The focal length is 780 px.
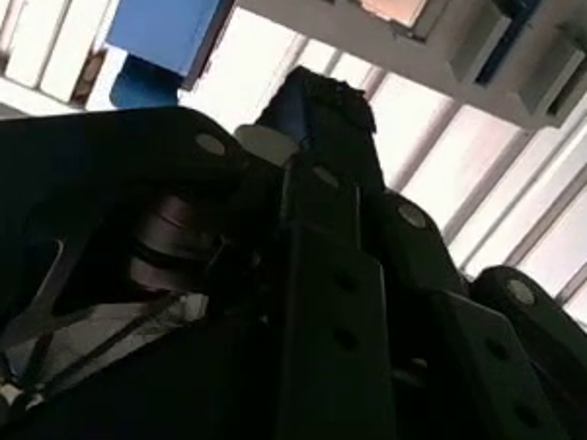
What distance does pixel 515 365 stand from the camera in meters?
0.10

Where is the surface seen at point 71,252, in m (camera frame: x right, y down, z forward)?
(-0.028, 0.004, 0.096)

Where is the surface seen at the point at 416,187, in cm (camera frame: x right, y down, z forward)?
(6.2, -1.7, 39.3)

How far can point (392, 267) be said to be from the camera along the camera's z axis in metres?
0.11

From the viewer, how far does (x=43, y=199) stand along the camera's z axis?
0.283ft

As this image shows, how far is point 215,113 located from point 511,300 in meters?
0.27

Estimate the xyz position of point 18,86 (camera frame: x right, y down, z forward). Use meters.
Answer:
(-0.131, -0.064, 0.361)

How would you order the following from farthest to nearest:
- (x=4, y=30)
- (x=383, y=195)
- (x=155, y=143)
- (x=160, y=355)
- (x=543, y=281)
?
(x=543, y=281)
(x=4, y=30)
(x=383, y=195)
(x=155, y=143)
(x=160, y=355)

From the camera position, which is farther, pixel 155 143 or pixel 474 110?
pixel 474 110

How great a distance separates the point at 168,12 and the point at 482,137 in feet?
0.77

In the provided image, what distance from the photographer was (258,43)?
0.35 metres

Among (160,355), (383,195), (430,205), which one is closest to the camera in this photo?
(160,355)

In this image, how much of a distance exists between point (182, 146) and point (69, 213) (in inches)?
0.85

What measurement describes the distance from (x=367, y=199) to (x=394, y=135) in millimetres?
253

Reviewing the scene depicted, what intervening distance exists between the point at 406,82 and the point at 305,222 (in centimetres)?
26.5

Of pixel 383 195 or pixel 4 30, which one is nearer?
pixel 383 195

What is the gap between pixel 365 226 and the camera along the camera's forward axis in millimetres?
125

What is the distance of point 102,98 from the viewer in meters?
0.36

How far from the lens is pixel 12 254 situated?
0.253 feet

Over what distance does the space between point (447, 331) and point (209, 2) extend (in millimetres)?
106

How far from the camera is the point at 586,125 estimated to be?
37.2 centimetres

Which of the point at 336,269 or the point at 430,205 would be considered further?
the point at 430,205

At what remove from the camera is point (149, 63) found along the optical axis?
185 mm
